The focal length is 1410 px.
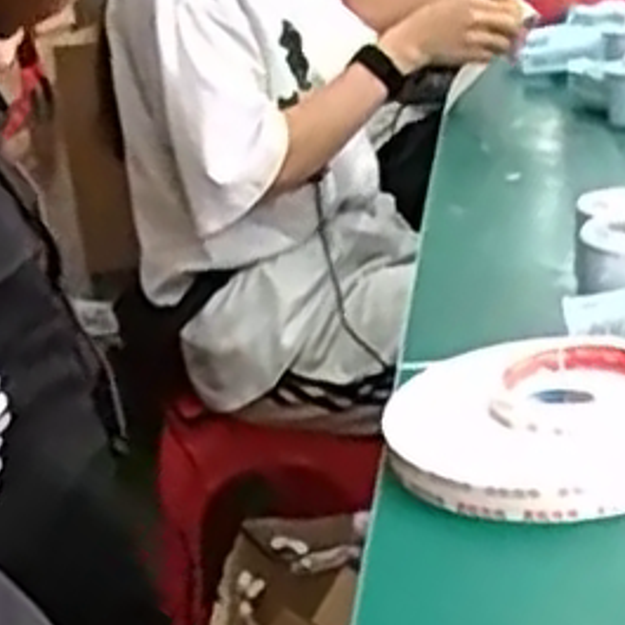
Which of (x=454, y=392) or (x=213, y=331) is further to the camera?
(x=213, y=331)

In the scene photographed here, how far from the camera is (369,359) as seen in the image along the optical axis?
154.0 centimetres

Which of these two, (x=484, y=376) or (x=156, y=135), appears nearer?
(x=484, y=376)

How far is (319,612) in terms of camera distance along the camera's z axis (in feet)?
5.101

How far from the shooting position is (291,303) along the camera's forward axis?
1.544 m

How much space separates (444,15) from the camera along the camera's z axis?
1.488m

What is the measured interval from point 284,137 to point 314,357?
0.242m

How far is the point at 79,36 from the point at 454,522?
1.024 metres

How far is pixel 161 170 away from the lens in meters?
1.503

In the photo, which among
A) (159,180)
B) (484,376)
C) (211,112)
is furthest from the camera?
(159,180)

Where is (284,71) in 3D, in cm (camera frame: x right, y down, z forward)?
(-3.0, -25.7, 150.7)

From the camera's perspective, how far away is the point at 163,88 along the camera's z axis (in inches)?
56.01

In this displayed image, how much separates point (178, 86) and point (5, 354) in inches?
23.73

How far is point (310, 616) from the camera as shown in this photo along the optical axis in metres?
1.535

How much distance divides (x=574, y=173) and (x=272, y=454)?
49.4 cm

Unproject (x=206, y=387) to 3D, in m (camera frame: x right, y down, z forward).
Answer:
(-0.119, 0.085, 1.602)

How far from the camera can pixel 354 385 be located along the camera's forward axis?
5.080ft

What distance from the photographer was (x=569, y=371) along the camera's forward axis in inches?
30.19

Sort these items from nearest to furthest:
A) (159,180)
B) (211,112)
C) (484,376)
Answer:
(484,376)
(211,112)
(159,180)

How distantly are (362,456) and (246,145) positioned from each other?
1.279ft

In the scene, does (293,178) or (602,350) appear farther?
(293,178)

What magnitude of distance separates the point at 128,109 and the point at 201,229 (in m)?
0.169

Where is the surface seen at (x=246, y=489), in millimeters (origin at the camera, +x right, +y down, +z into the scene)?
(-74, 201, 1618)
